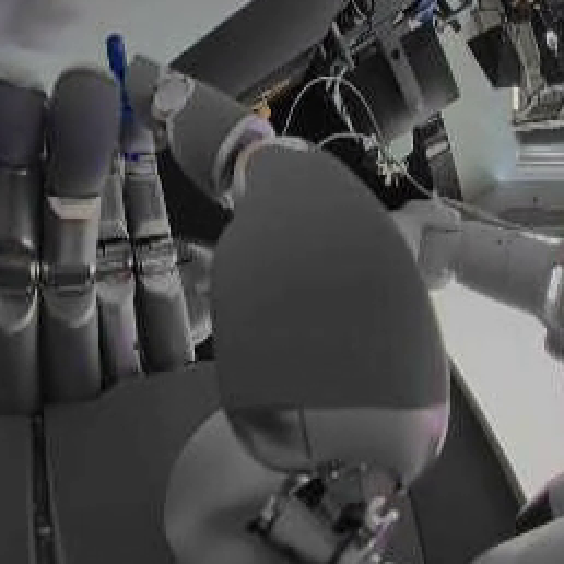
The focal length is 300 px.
In this photo, does the spot at [252, 16] lie less than 500mm from the point the shot was taken from? (Y/N)
Answer: Y
What depth does the camera see the spot at [60, 47] at, in millimetres? Reply in plain English.
Answer: That's 90mm.
Checking: how far is the spot at [372, 73] from my camera right now, in millimetres? Reply in plain English.
Answer: 1137mm.
What's the distance from my viewpoint to the spot at [241, 66], in millimetres? Reply in plain English.
Answer: The spot at [241, 66] sits about 374mm away.
Taking depth into account, what's the distance between the spot at [372, 73] and the spot at [252, 16], in millimetres? Reply in plain English.
Answer: It comes to 1130mm.
Is the spot at [31, 55] more remote from the camera than the spot at [405, 29]? (Y/N)
Answer: N
What depth does the camera see the spot at [433, 79] at, in millimetres? Reply in plain English.
Answer: Approximately 1096mm.
What's the as-the-crow-flies distance from the spot at [241, 66] to the spot at [60, 47], in millimetres? Reply in plain English.
Answer: About 331mm.
